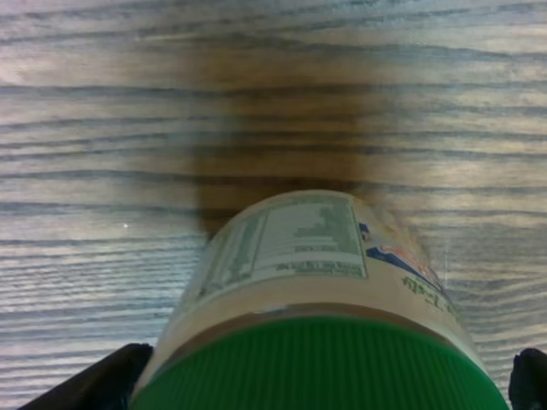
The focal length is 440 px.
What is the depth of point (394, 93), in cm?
11.1
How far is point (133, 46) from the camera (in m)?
0.104
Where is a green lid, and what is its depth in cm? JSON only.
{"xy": [333, 385], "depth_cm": 5.7}
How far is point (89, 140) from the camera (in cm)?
11.1
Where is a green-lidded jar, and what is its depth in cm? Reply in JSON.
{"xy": [315, 359], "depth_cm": 6.0}
